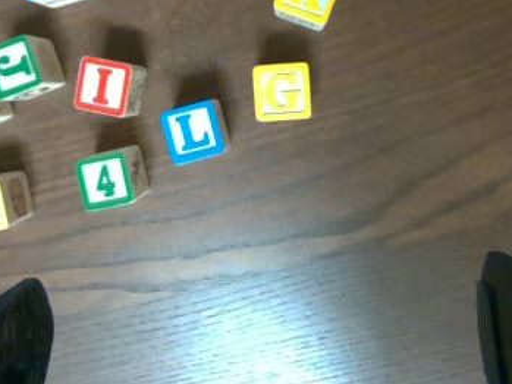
the yellow block @ (280, 79) width (real): 1.2in
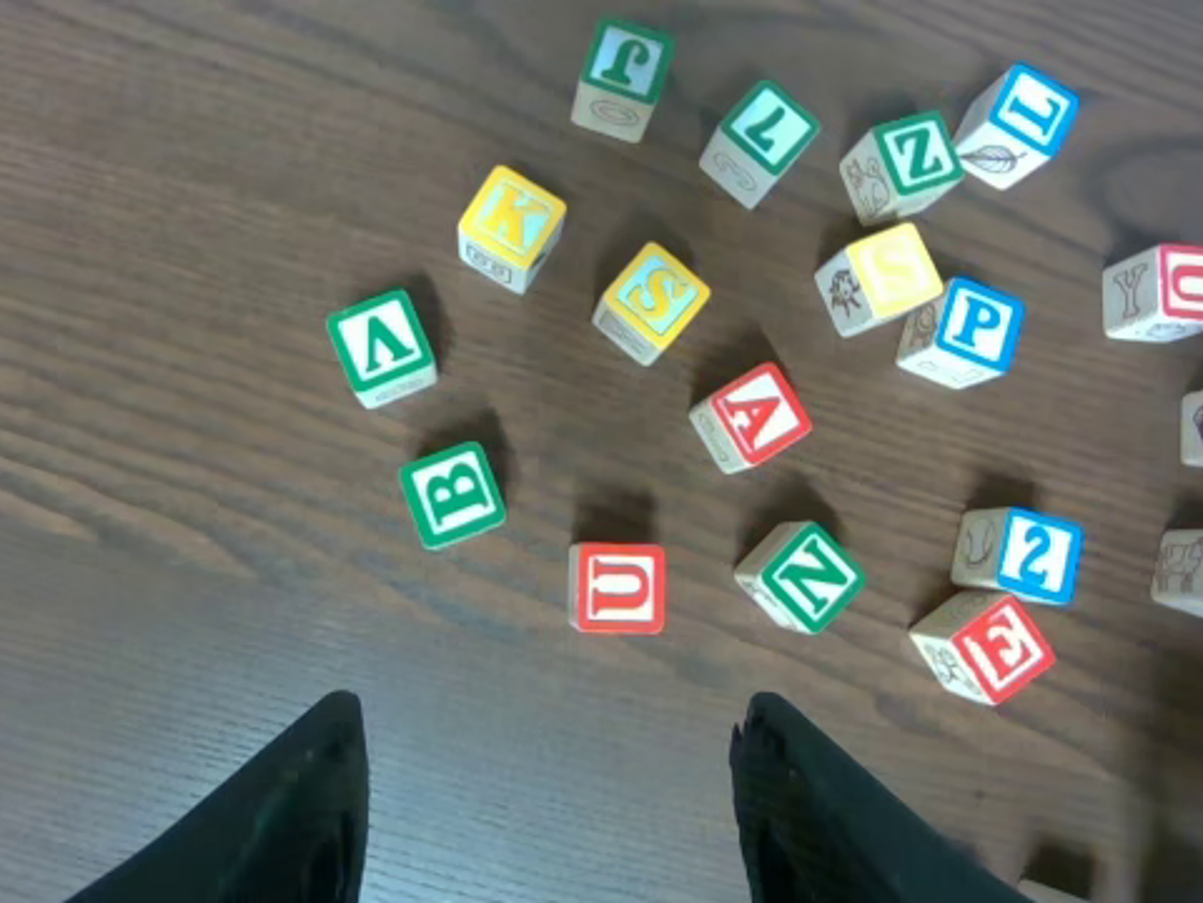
the cube @ (515, 216) width (real): 1.2in
